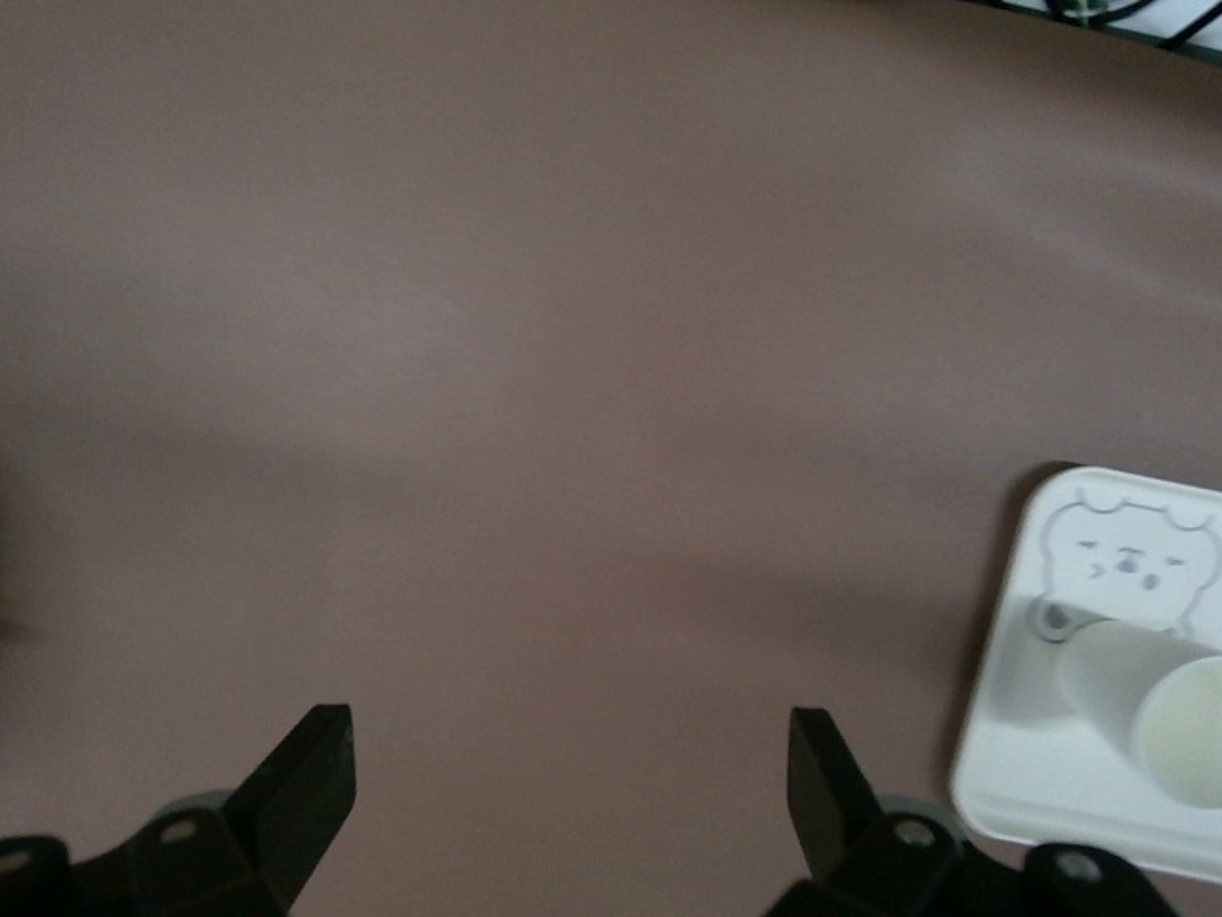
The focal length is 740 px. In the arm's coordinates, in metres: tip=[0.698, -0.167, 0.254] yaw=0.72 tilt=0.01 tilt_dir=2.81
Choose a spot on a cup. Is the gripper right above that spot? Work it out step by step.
Cup: at (1148, 686)
Where the gripper would land: (602, 540)
Offset right in the image ≈ 0.258 m
Offset up in the image ≈ -0.060 m
Image right, in the arm's axes = (cos(yaw), sin(yaw)) = (cos(0.72), sin(0.72)) = (0.752, 0.659)
Image up, in the arm's axes = (-sin(yaw), cos(yaw)) = (-0.659, 0.752)
Move = offset right * image right + offset up * image up = 0.258 * (0.752, 0.659) + (-0.060) * (-0.659, 0.752) = (0.234, 0.125) m
New position = tip + move = (0.698, -0.167) + (0.234, 0.125) = (0.932, -0.042) m
Distance to move = sqrt(0.234^2 + 0.125^2) = 0.265 m
Lined up (within 0.02 m)? 0.265 >= 0.02, so no
